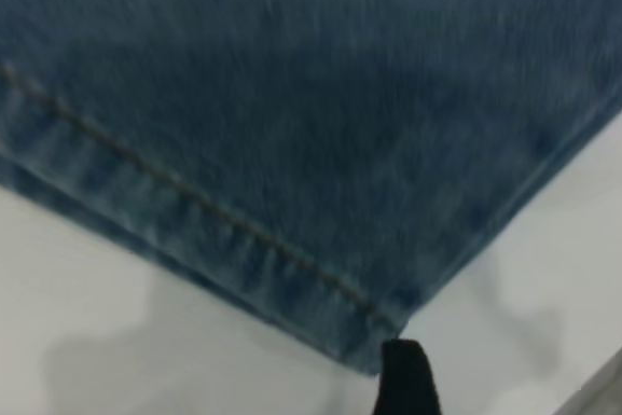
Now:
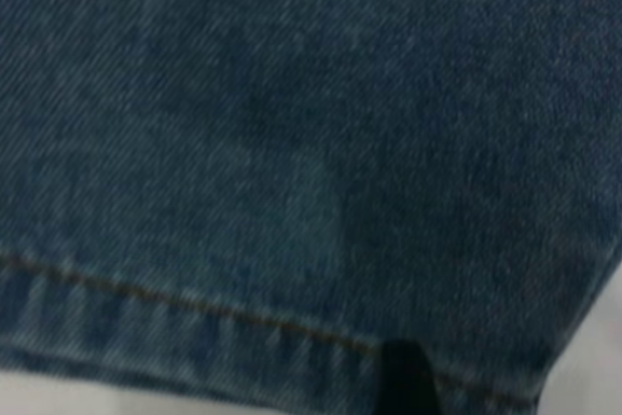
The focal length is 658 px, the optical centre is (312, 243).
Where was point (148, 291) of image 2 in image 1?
[144, 164]
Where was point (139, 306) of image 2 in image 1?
[133, 172]
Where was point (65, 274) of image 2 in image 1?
[84, 126]
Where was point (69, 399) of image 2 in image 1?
[43, 232]
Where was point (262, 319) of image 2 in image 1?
[221, 215]
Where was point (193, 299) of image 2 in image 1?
[175, 181]
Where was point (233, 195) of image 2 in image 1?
[233, 112]
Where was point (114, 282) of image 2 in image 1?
[120, 147]
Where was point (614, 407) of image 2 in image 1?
[447, 367]
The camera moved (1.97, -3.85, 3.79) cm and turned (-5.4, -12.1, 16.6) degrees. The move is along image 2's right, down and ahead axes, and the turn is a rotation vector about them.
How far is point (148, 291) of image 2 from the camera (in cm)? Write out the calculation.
Same point in image 1: (144, 164)
Lens distortion: small
With the camera's turn undone = (144, 164) rotated by (5.4, 12.1, -16.6) degrees = (260, 135)
Shift in y = 135 - 291 = -156 px
Pixels from centre = 135 - 243 = -108 px
Depth = (focal length * move down - pixels from centre * move ahead) / shift = (658 * (-3.85) - (-108) * 3.79) / (-156) = (-2533.3 - (-409.32)) / (-156) = -2123.98 / (-156) = 13.6 cm
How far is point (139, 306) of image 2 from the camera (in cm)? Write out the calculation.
Same point in image 1: (133, 172)
Lens distortion: small
With the camera's turn undone = (133, 172) rotated by (5.4, 12.1, -16.6) degrees = (252, 146)
Shift in y = 146 - 306 = -160 px
Pixels from centre = 146 - 243 = -97 px
Depth = (focal length * move down - pixels from centre * move ahead) / shift = (658 * (-3.85) - (-97) * 3.79) / (-160) = (-2533.3 - (-367.63)) / (-160) = -2165.67 / (-160) = 13.5 cm
